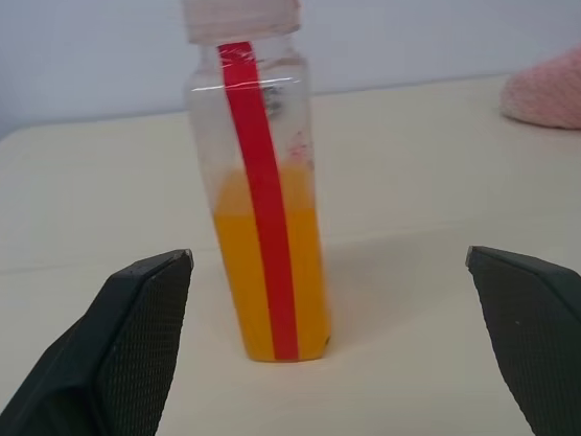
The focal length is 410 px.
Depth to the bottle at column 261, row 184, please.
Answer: 15.3cm
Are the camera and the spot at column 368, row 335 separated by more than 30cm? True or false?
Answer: false
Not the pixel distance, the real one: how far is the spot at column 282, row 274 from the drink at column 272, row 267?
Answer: 0.6cm
